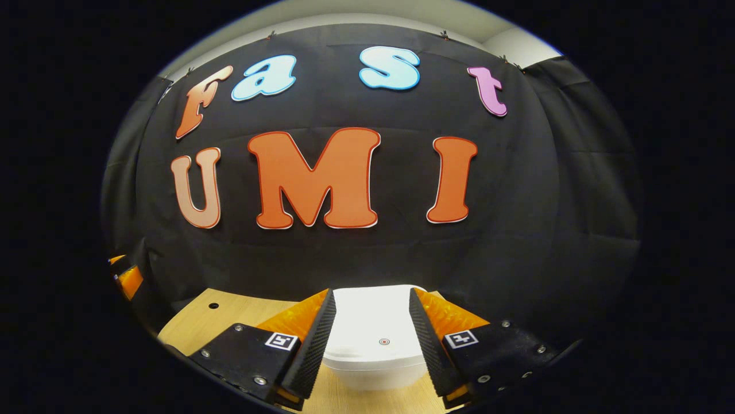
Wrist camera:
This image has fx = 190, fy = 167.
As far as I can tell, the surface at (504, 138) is four hundred fifty-seven millimetres from the camera.
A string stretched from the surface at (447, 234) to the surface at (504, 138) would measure four hundred thirty-six millimetres.
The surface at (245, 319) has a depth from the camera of three hundred ninety-four millimetres.
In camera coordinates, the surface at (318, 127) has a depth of three hundred fifty-two millimetres.
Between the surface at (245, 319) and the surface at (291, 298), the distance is two hundred four millimetres.
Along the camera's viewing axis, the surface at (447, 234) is four hundred ninety-one millimetres out.
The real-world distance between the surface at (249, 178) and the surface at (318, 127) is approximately two hundred four millimetres.
